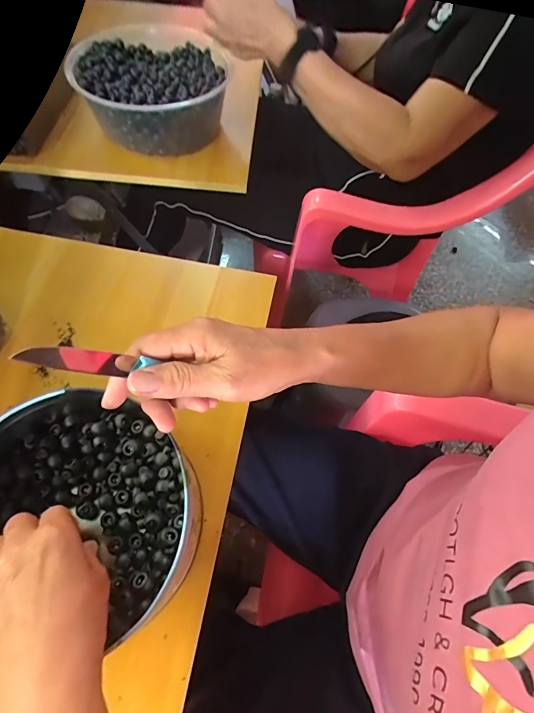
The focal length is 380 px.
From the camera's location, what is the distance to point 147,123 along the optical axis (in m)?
0.55

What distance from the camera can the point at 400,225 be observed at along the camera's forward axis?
63.4cm

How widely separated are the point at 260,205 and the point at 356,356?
0.79 m

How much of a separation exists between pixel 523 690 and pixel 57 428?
1.232 feet

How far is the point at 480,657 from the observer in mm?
195

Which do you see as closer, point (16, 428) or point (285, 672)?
point (16, 428)

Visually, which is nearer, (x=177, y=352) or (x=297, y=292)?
(x=177, y=352)

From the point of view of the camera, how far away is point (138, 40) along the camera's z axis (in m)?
0.63

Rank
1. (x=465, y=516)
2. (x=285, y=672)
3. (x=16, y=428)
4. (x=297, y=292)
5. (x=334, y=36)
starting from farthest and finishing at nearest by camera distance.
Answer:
(x=297, y=292) → (x=334, y=36) → (x=285, y=672) → (x=16, y=428) → (x=465, y=516)

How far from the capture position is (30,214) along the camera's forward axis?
4.151 ft

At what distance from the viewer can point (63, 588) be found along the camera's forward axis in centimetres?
23.0

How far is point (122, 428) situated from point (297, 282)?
2.977 ft

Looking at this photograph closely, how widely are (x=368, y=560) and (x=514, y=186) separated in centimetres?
55.5

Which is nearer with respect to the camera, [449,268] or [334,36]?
[334,36]

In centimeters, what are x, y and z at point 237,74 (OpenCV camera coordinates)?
(-5.8, -55.7, 75.6)

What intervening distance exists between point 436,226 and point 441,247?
2.241 feet

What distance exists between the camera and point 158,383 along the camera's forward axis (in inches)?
9.96

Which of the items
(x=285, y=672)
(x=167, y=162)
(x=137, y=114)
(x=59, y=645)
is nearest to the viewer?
(x=59, y=645)

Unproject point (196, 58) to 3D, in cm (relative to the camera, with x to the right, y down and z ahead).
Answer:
(-11.4, -48.3, 62.2)

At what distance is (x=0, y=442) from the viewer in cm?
34.1

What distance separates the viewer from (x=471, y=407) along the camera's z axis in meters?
0.43

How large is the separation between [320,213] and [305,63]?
199mm

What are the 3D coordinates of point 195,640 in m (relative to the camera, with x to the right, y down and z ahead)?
(-0.059, 0.232, 0.313)
